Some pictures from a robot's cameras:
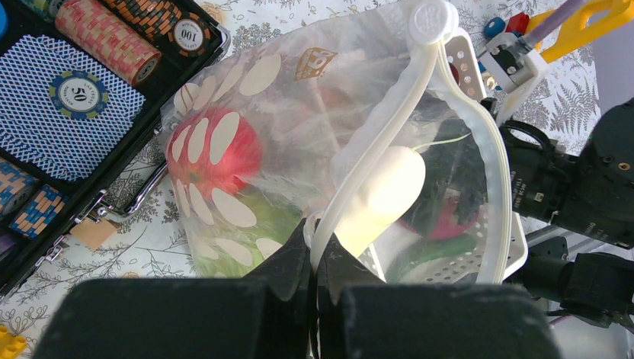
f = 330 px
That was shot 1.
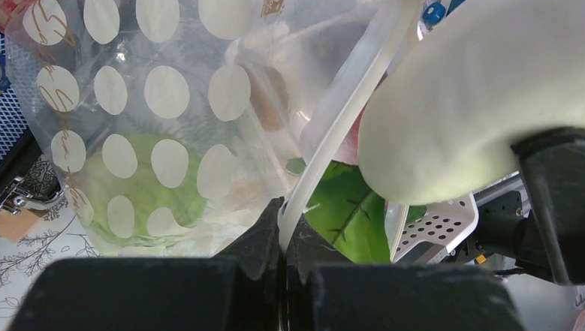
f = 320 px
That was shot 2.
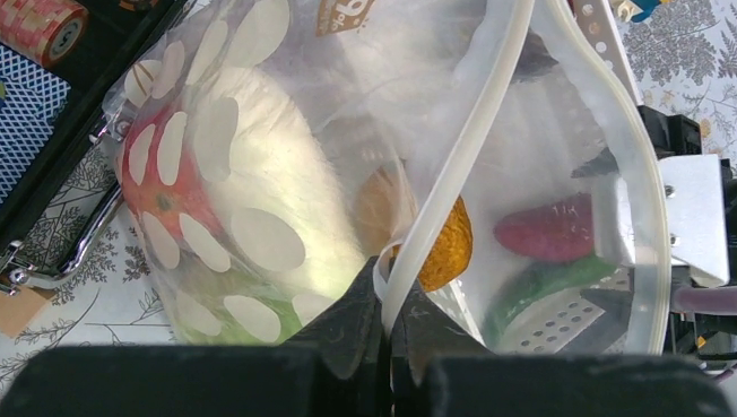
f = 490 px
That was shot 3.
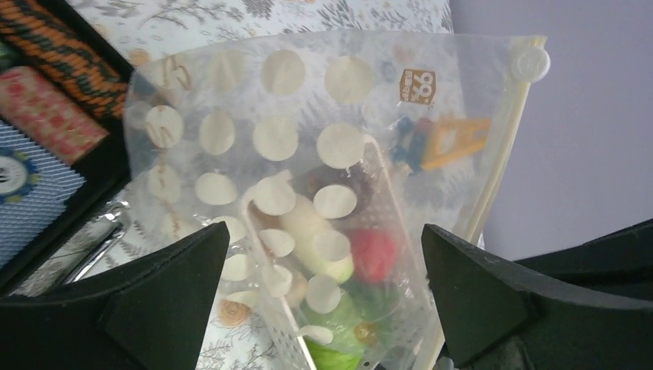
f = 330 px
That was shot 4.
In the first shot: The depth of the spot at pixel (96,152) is twenty-eight centimetres.
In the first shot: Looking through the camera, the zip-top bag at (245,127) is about nineteen centimetres away.
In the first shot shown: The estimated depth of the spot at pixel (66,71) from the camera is twenty-seven centimetres.
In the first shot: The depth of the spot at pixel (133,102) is twenty-nine centimetres.
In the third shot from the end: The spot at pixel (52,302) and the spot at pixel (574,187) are twelve centimetres apart.
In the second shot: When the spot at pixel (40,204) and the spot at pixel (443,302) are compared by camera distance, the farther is the spot at pixel (40,204).
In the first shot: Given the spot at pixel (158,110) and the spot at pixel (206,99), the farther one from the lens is the spot at pixel (158,110).
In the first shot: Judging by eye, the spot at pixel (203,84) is twenty-six centimetres from the camera.
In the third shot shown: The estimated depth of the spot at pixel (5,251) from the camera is twenty-five centimetres.
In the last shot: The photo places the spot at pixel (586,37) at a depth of sixty-four centimetres.
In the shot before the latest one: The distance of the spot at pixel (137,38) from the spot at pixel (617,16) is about forty centimetres.
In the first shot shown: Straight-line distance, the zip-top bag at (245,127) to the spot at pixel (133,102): sixteen centimetres.
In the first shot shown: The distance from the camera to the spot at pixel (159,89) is thirty centimetres.
